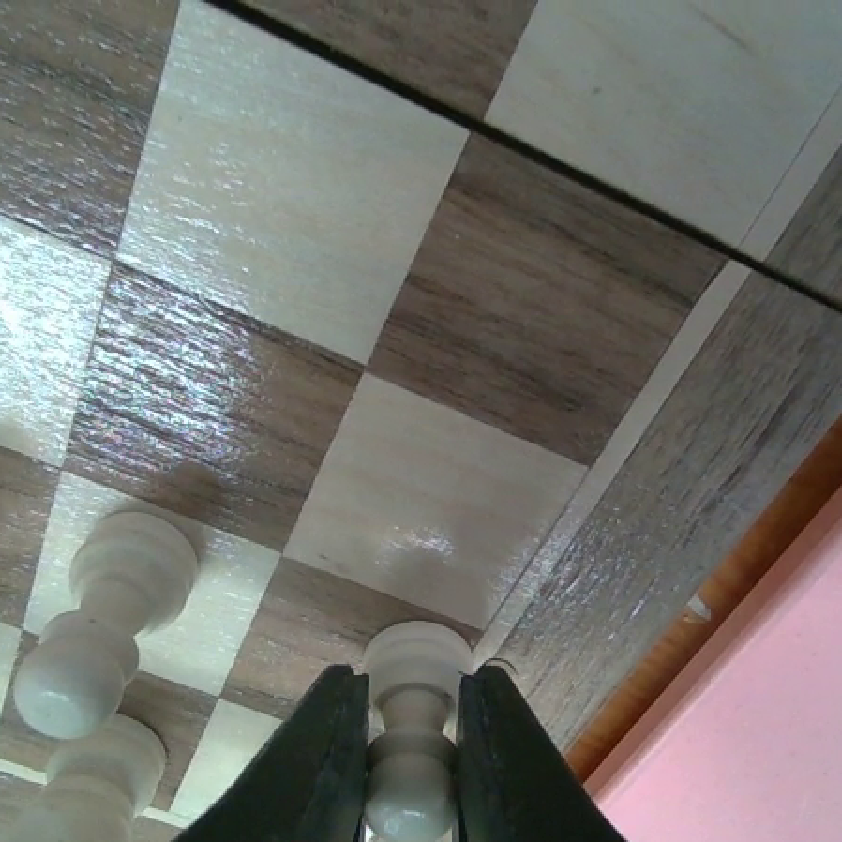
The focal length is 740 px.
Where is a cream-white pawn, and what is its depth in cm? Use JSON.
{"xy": [134, 572], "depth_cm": 9.1}
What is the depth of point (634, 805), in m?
0.152
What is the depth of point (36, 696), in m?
0.076
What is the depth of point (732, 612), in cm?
12.7
